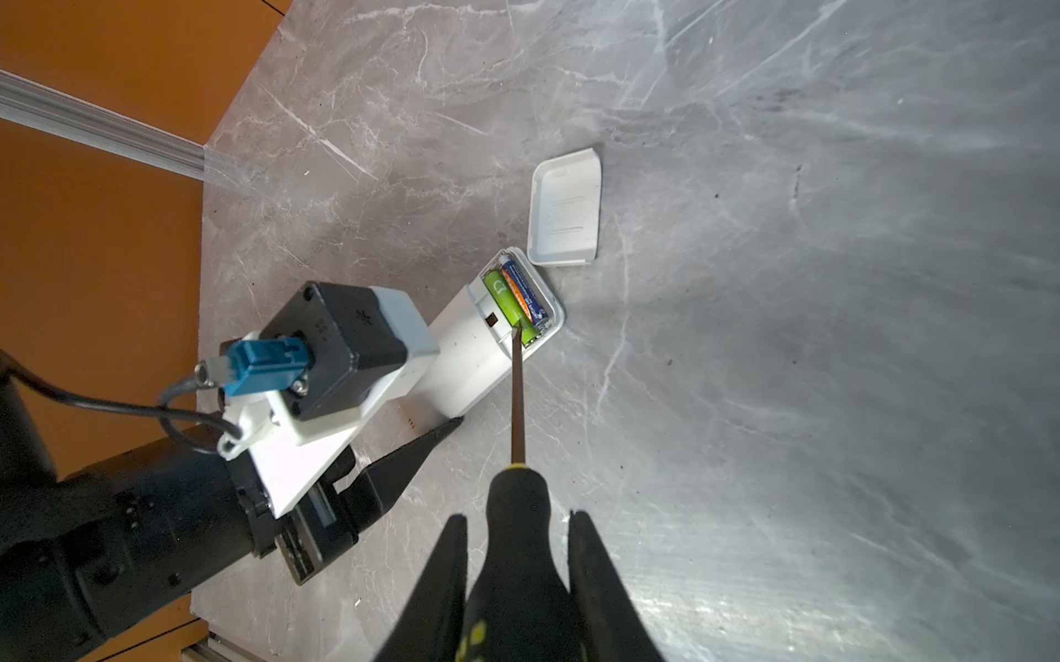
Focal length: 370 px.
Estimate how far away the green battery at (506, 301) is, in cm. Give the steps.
True size ≈ 4.3 cm
Opposite edges: (488, 272), (531, 340)
Size in pixels = √((531 − 488)² + (340 − 272)²) = 80 px
Distance = focal length × true size / size in pixels = 370 × 4.3 / 80 = 19.9 cm
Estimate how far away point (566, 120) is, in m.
0.21
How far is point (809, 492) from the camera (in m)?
0.14
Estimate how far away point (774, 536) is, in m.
0.14
